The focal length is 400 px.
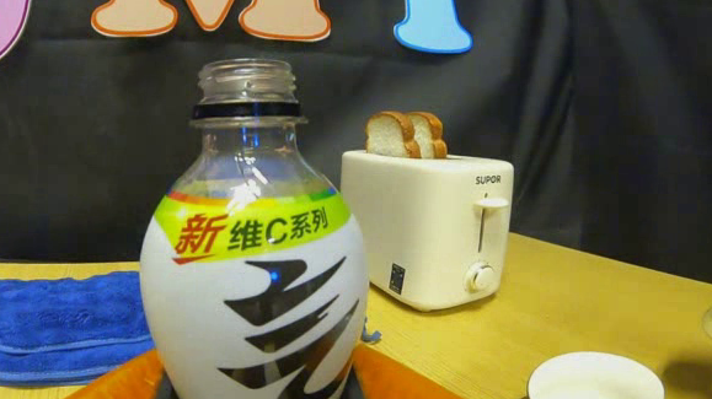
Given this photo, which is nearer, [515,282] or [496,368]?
[496,368]

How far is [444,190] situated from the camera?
0.392 metres

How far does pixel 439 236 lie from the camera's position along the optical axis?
400mm

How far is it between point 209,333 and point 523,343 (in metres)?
0.353

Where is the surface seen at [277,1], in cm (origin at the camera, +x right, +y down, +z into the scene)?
(-11.5, -36.8, 56.2)

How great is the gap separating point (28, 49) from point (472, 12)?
847 millimetres

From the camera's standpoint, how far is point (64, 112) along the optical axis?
45.1 centimetres

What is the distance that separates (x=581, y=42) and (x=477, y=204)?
845 mm

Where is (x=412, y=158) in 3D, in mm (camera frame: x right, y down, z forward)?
(67, -52, 457)

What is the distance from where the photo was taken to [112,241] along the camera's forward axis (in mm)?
536

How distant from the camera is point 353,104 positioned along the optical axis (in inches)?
26.97

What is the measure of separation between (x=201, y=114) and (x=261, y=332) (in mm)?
63

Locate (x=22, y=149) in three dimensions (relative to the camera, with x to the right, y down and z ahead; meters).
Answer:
(-0.493, -0.079, 0.430)

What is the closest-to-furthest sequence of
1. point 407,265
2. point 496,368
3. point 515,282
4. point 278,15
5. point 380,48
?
point 496,368 < point 407,265 < point 515,282 < point 278,15 < point 380,48

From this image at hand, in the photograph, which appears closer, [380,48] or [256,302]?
[256,302]

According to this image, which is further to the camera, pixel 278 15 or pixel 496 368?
pixel 278 15

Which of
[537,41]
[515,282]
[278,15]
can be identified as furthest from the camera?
[537,41]

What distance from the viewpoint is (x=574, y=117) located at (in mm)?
943

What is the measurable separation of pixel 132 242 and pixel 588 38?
119.6cm

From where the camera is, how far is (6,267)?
357 millimetres

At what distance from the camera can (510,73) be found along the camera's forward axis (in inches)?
31.18

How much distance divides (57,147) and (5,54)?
0.198 meters

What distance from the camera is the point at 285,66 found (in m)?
0.101
